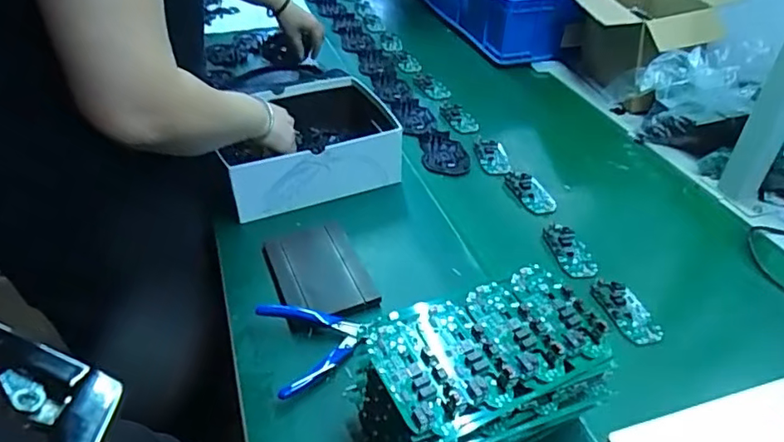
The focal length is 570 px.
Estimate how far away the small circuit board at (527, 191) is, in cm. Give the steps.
Opposite edges: (512, 172), (549, 214)
Physical size ≈ 7.9 cm
Size in pixels = sqrt((549 - 512)^2 + (214 - 172)^2) = 56 px
Distance = focal length * physical size / size in pixels = 570 * 7.9 / 56 = 80.4 cm
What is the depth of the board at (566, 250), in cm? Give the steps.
Opposite edges: (552, 223), (587, 278)
Physical size ≈ 8.0 cm
Size in pixels = sqrt((587 - 552)^2 + (278 - 223)^2) = 65 px
Distance = focal length * physical size / size in pixels = 570 * 8.0 / 65 = 70.2 cm
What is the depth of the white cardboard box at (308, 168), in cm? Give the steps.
Opposite edges: (222, 165), (397, 119)
Physical size ≈ 24.5 cm
Size in pixels = sqrt((397 - 222)^2 + (165 - 119)^2) = 181 px
Distance = focal length * physical size / size in pixels = 570 * 24.5 / 181 = 77.2 cm
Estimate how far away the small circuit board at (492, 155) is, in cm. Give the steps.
Opposite edges: (475, 142), (511, 171)
Physical size ≈ 6.9 cm
Size in pixels = sqrt((511 - 475)^2 + (171 - 142)^2) = 46 px
Distance = focal length * physical size / size in pixels = 570 * 6.9 / 46 = 85.5 cm
